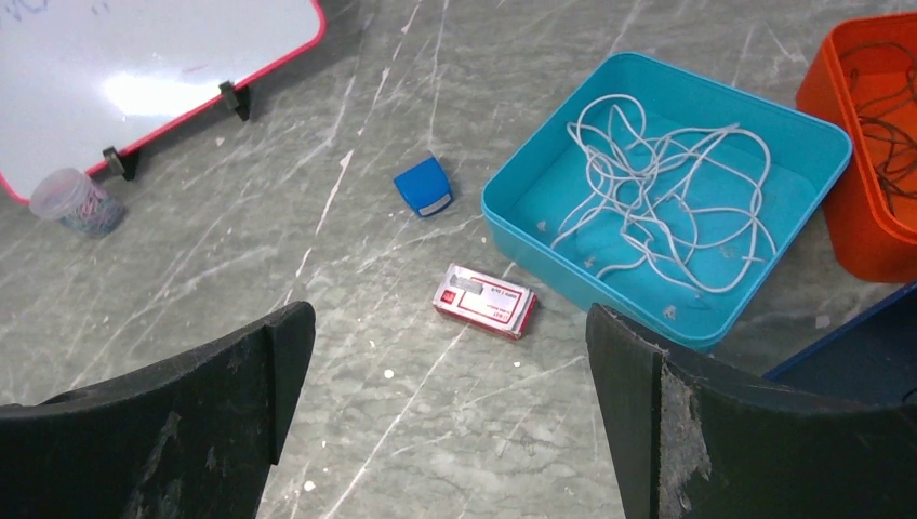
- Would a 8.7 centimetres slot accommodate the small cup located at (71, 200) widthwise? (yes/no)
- Yes
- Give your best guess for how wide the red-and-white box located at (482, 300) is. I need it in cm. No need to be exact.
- The breadth of the red-and-white box located at (482, 300) is about 4 centimetres.
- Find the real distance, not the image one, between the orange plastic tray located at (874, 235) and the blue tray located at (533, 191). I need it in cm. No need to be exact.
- Measured point to point, the orange plastic tray located at (874, 235) and the blue tray located at (533, 191) are 23 centimetres apart.
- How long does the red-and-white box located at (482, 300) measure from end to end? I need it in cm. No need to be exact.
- Tip to tip, the red-and-white box located at (482, 300) measures about 7 centimetres.
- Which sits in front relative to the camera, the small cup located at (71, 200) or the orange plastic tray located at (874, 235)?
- Measured from the camera, the closer of the small cup located at (71, 200) and the orange plastic tray located at (874, 235) is the orange plastic tray.
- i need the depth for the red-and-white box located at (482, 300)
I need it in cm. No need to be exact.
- The red-and-white box located at (482, 300) lies at roughly 35 centimetres from the camera.
